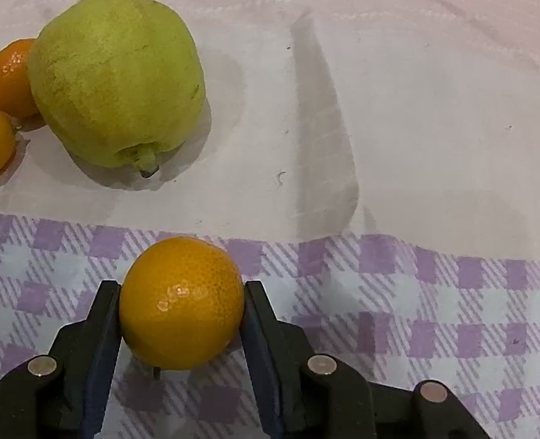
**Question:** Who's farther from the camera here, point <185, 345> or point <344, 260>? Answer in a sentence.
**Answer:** Point <344, 260> is more distant.

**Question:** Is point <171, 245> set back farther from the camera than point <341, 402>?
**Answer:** Yes.

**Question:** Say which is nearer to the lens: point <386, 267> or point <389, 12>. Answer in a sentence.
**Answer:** Point <386, 267> is closer.

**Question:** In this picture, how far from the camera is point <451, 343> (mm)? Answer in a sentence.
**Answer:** It's about 129 mm away.

